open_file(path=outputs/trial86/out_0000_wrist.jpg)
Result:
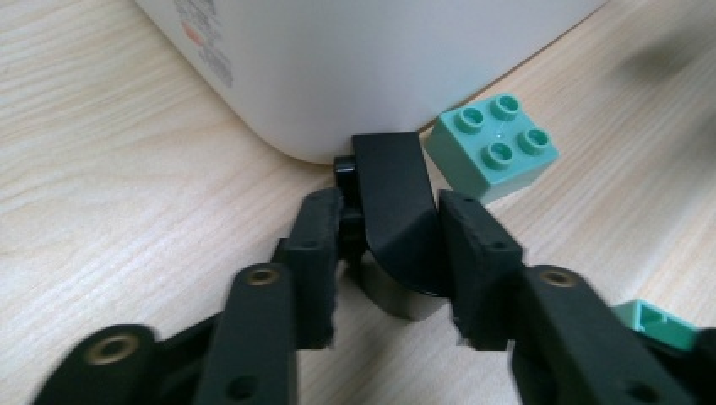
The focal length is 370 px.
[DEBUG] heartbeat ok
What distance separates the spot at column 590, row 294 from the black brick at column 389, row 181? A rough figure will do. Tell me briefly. I'd say 5cm.
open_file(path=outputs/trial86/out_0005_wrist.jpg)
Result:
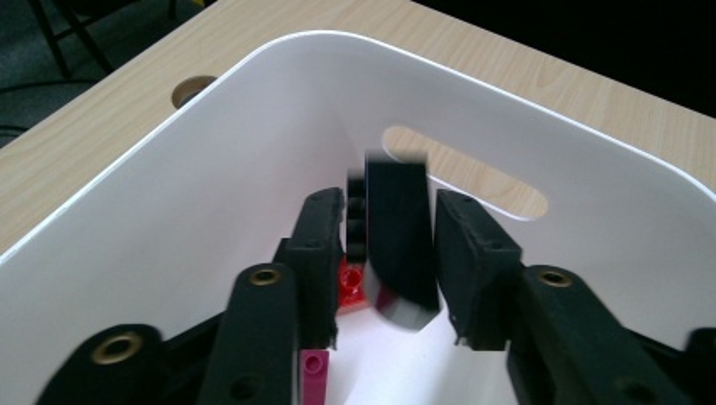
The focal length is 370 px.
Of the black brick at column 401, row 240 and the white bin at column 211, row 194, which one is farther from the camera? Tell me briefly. The white bin.
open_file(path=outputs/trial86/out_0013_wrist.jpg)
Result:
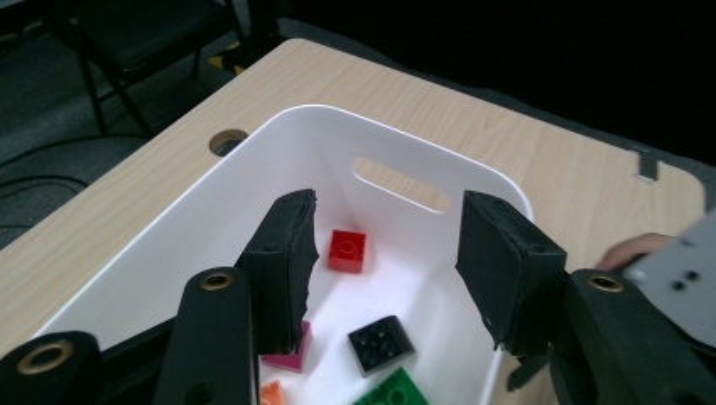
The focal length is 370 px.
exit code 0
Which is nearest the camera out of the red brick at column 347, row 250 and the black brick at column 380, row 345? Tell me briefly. That would be the black brick.
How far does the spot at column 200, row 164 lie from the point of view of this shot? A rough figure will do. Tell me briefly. Depth: 42cm.
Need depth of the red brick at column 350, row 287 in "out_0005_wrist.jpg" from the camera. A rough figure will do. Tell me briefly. Close to 22cm.
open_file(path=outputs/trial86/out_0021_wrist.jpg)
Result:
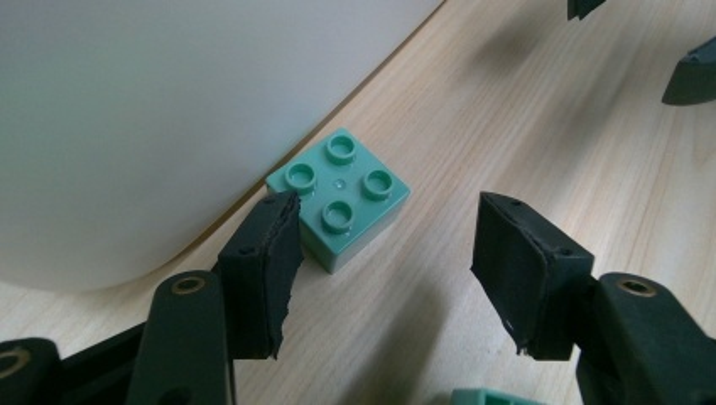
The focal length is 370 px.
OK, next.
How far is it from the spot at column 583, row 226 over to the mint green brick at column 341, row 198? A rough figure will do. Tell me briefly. 10cm or so.
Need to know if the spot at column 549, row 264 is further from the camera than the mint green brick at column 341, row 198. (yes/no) no
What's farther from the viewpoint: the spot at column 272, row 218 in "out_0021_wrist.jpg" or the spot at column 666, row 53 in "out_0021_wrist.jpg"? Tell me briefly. The spot at column 666, row 53 in "out_0021_wrist.jpg" sits farther back.
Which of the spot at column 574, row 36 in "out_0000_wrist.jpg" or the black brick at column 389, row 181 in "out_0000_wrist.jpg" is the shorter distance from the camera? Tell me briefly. The black brick at column 389, row 181 in "out_0000_wrist.jpg" is in front.
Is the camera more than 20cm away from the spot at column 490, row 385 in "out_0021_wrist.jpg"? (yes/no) no
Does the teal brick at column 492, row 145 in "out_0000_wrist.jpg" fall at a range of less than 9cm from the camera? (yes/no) no
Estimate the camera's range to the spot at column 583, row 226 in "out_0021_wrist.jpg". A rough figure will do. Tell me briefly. Somewhere near 14cm.
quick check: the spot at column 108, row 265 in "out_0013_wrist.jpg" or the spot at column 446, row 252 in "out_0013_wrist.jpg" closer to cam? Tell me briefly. The spot at column 108, row 265 in "out_0013_wrist.jpg" sits closer.
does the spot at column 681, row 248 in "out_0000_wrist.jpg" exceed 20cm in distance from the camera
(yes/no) no
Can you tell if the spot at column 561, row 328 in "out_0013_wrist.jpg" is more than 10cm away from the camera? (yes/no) no
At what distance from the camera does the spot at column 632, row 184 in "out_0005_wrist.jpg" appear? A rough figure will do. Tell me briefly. Its depth is about 13cm.
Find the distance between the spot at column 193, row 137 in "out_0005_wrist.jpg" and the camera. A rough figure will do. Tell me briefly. It's about 13cm away.
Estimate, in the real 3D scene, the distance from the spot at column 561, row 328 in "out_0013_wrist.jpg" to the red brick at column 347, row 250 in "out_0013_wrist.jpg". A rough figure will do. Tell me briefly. roughly 27cm
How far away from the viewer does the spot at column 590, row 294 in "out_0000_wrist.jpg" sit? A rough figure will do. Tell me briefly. I'd estimate 6cm.
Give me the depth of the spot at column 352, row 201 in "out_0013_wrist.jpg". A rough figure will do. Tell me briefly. It's 33cm away.
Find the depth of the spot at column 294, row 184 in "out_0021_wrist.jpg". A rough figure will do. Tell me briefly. Depth: 9cm.
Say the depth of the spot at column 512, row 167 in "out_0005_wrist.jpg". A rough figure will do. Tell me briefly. It's roughly 16cm from the lens.
